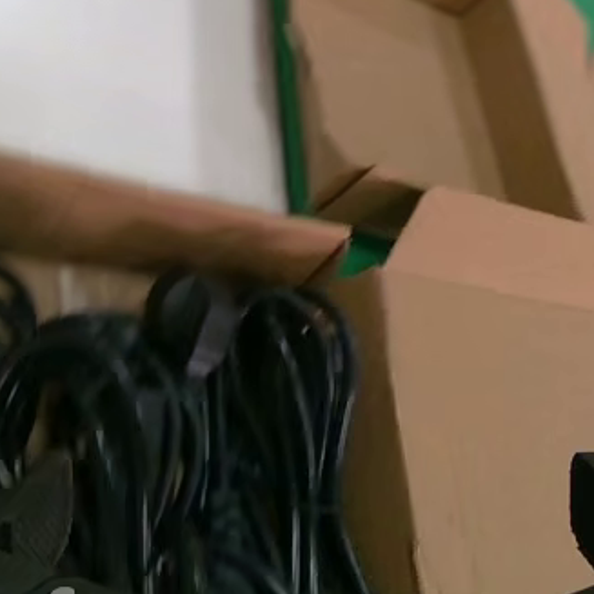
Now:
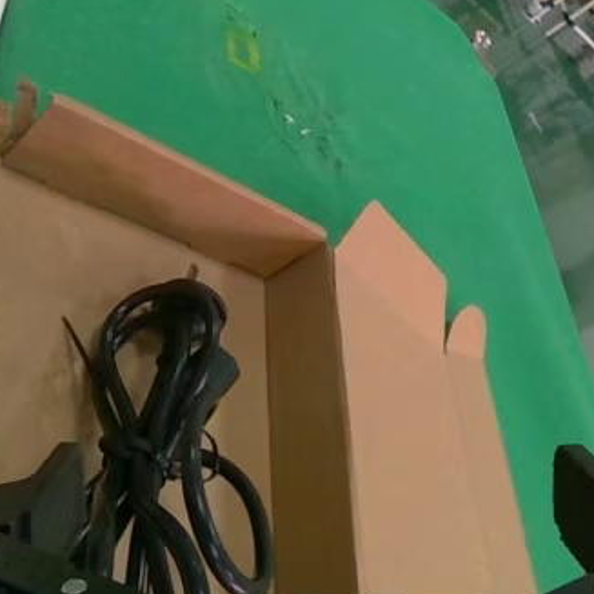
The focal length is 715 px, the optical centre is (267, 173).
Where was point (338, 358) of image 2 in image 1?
[525, 42]
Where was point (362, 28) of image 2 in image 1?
out of view
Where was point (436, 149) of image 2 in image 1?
out of view
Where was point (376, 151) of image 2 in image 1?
out of view
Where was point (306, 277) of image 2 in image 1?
[491, 3]
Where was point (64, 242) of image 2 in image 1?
out of view
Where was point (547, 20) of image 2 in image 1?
out of view
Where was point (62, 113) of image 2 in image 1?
out of view
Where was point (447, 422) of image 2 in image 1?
out of view
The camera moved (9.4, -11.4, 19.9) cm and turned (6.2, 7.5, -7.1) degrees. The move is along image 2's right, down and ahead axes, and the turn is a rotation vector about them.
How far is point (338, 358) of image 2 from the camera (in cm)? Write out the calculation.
In image 1: (525, 42)
Lens distortion: small
With the camera's turn undone = (525, 42) rotated by (-6.2, -7.5, 7.1) degrees = (430, 150)
Shift in y = 150 − 358 = -208 px
Pixels from centre = 150 − 173 = -23 px
Depth = (focal length × move down − pixels from centre × move ahead) ÷ shift = (715 × (-11.4) − (-23) × 19.9) ÷ (-208) = (-8151 − (-457.7)) ÷ (-208) = -7693.3 ÷ (-208) = 37.0 cm
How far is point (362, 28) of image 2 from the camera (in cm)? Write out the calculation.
In image 1: out of view, so can't triangulate
Depth by eye ≈ 71.6 cm
